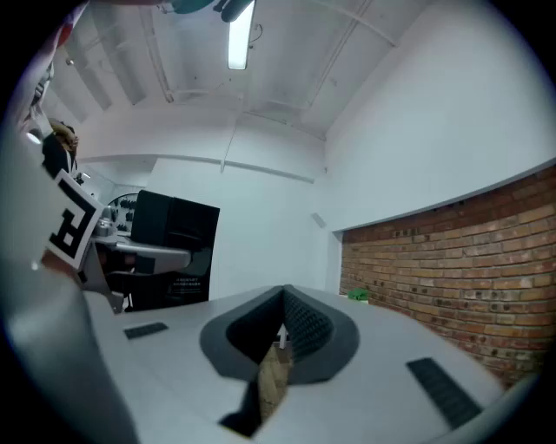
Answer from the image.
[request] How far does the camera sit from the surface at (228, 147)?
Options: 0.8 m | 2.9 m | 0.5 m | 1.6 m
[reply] 1.6 m
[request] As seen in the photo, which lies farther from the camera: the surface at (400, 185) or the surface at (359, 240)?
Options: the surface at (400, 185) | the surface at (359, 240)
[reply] the surface at (359, 240)
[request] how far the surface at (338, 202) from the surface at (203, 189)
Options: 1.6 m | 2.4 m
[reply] 1.6 m
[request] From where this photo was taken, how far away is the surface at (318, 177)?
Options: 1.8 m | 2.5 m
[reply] 1.8 m
